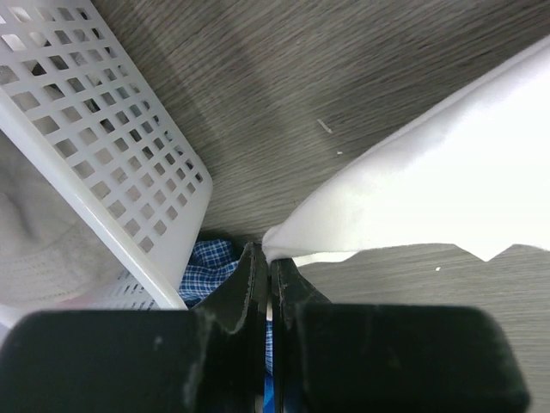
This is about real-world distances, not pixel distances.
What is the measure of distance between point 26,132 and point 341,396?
129 mm

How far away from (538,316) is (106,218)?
0.26 metres

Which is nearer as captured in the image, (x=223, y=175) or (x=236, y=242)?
(x=223, y=175)

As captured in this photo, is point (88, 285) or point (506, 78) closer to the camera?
point (506, 78)

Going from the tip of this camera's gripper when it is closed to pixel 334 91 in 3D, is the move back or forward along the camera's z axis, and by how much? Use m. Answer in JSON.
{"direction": "forward", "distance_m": 0.025}

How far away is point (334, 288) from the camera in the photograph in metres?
0.27

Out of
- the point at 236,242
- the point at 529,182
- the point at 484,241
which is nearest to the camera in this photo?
the point at 529,182

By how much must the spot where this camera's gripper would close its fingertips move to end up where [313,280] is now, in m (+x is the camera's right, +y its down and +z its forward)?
(0.033, 0.040, 0.120)

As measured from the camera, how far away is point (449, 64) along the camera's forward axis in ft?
0.49

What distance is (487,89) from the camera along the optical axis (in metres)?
0.11

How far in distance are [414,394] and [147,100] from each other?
8.08 inches

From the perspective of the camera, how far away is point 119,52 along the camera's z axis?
18.8 cm

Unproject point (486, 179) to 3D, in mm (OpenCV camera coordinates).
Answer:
(88, -12, 140)

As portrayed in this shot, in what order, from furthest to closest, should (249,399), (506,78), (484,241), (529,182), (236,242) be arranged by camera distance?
(236,242)
(484,241)
(529,182)
(506,78)
(249,399)

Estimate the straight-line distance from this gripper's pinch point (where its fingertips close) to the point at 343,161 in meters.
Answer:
0.08

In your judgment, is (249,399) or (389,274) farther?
(389,274)

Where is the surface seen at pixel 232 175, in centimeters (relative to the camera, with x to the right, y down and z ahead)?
(-3.0, -2.3, 23.3)

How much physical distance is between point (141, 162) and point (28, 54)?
61 millimetres

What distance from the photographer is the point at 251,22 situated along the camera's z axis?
0.554 feet

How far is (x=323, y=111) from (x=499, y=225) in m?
0.11

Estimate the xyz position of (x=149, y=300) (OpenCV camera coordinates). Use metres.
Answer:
(-0.074, 0.055, 0.199)

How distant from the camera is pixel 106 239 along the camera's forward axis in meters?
0.13

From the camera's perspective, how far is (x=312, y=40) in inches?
6.45

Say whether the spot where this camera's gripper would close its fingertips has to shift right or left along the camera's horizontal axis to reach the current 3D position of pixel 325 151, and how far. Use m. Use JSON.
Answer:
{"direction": "right", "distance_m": 0.032}

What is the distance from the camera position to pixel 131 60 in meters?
0.20

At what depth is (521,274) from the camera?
7.84 inches

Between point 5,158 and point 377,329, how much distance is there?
7.42 inches
